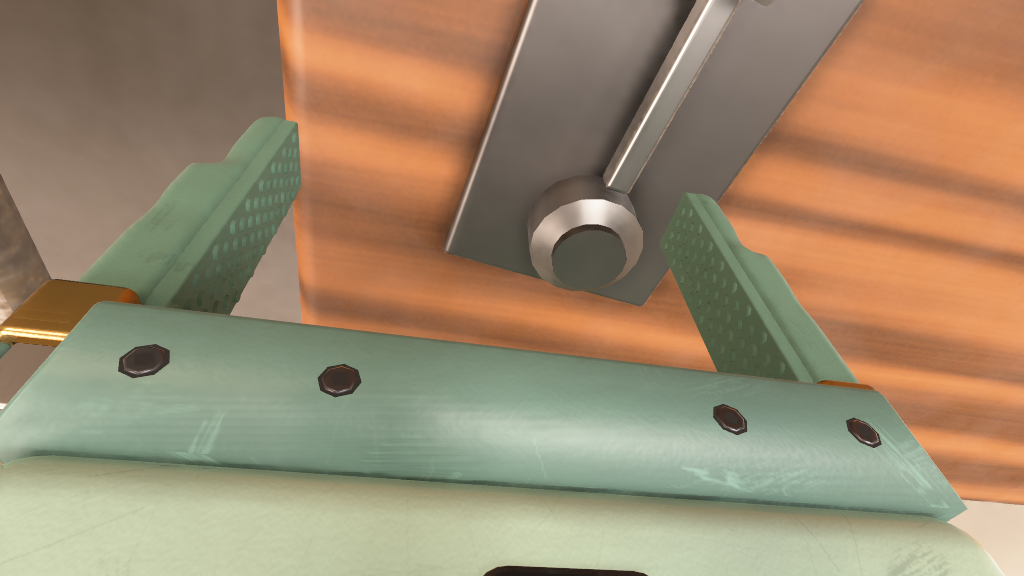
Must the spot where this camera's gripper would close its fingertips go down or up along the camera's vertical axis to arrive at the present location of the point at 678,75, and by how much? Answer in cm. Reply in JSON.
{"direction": "up", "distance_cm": 3.6}

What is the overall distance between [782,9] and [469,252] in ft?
0.456

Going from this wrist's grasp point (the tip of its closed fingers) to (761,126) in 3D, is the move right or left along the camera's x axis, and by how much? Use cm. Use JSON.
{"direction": "right", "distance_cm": 9.5}

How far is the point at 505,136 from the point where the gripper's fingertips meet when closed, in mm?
43

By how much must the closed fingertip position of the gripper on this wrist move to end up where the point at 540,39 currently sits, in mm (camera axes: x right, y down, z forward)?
(14, -51, 13)

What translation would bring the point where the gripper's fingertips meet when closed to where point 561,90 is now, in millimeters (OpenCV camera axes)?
(21, -38, 24)

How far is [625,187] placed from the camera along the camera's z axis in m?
0.179

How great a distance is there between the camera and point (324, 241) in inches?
8.90

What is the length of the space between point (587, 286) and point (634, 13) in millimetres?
94

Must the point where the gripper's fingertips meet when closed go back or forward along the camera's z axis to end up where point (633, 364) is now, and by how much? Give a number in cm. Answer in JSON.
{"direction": "back", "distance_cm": 7.8}

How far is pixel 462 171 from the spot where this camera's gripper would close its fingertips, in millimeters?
61

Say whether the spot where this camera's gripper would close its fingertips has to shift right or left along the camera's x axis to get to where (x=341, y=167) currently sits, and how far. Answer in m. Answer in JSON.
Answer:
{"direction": "left", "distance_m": 0.064}

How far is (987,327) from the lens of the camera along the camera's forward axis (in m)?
0.274

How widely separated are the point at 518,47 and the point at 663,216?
0.089 m

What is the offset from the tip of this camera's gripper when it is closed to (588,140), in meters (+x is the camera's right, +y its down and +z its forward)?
(0.033, -0.025, 0.036)

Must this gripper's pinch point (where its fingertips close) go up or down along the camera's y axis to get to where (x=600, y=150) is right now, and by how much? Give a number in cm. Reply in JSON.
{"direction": "up", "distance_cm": 2.2}

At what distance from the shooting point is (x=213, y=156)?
0.982m

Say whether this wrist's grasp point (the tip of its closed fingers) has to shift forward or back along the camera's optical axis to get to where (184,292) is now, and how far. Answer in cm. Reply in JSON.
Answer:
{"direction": "back", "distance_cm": 6.6}

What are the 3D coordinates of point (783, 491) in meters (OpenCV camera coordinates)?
(0.032, 0.024, 0.060)

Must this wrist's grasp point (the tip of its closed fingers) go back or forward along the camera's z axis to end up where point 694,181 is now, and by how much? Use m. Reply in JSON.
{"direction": "forward", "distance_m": 0.048}
